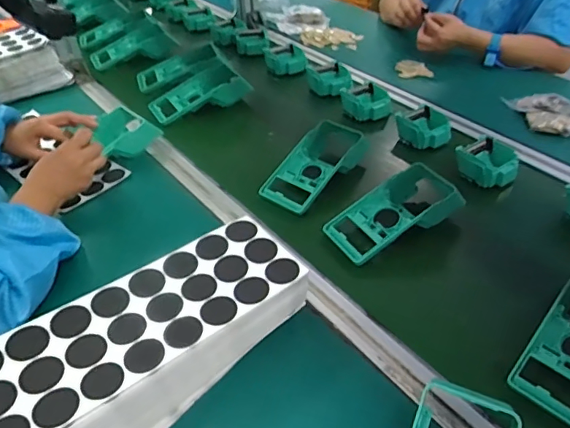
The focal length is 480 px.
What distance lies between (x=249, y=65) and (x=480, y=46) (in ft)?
1.692

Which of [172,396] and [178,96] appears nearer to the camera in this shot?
[172,396]

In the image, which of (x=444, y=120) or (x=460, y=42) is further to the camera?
(x=460, y=42)

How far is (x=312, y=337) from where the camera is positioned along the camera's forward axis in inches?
20.06

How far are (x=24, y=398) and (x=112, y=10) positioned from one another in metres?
1.140

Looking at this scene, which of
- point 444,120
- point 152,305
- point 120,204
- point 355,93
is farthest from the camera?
point 355,93

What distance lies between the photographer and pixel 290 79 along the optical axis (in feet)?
3.322

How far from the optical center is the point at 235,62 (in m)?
1.151

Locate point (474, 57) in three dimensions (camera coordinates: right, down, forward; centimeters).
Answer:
(42.1, -34.8, 104.8)

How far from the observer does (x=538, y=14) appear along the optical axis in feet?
3.266

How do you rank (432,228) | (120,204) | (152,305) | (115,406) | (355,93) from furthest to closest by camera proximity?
1. (355,93)
2. (120,204)
3. (432,228)
4. (152,305)
5. (115,406)

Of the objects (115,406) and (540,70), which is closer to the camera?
(115,406)

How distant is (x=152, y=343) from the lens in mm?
435

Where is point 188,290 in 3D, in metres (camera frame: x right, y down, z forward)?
(-0.095, 0.076, 0.484)

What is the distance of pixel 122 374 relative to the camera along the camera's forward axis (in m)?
0.416

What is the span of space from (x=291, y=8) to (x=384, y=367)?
1.040 meters

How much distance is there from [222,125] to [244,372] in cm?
54.4

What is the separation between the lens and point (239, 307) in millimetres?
463

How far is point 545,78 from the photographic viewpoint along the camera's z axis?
1002mm

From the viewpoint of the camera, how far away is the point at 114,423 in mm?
413

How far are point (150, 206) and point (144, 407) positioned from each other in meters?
0.343

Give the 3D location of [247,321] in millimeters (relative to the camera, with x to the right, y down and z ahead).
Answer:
(-35, 103, 464)

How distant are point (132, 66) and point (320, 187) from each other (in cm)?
65.8
